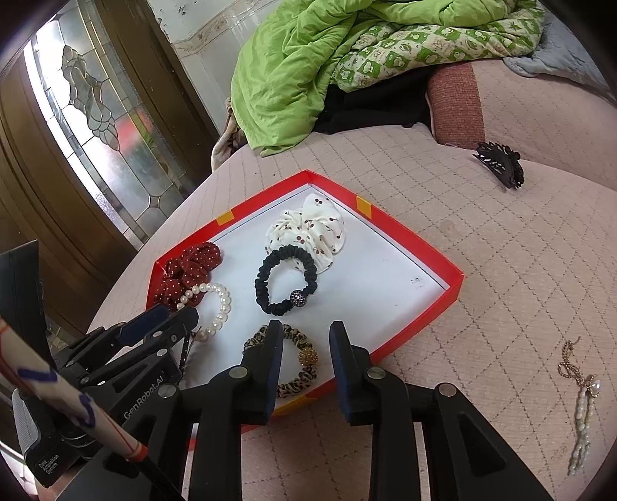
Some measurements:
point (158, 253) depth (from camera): 38.4 centimetres.
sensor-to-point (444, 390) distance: 6.4 centimetres.
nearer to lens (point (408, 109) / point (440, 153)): Point (440, 153).
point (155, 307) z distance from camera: 17.4 centimetres.
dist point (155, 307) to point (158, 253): 26.2 centimetres.
